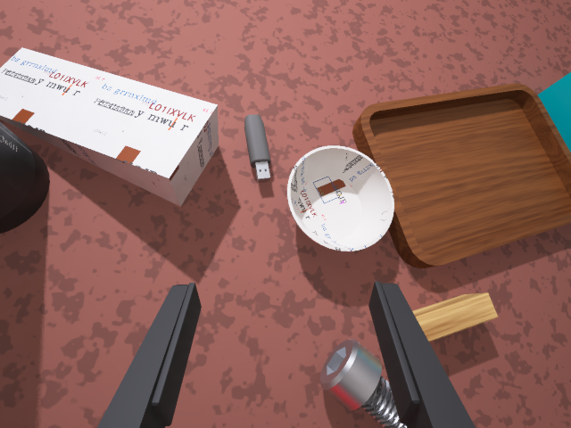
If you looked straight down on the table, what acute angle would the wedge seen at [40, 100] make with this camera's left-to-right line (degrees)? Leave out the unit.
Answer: 24
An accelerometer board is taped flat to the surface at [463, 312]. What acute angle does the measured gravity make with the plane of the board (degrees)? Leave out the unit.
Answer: 90
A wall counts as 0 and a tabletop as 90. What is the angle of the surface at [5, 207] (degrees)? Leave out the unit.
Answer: 0
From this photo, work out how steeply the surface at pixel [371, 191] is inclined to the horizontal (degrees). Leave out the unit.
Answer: 63
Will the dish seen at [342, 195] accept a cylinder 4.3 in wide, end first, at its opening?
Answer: No.
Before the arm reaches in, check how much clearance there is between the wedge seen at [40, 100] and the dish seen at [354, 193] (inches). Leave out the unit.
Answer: 2.1
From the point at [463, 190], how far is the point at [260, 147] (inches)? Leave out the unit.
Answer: 6.2
